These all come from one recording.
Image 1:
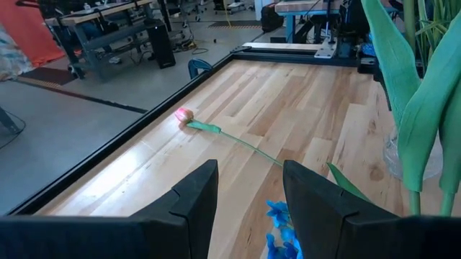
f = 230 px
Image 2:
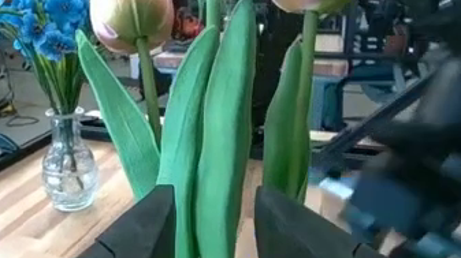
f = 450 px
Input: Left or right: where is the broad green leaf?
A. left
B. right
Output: A
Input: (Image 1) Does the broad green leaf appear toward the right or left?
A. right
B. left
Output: A
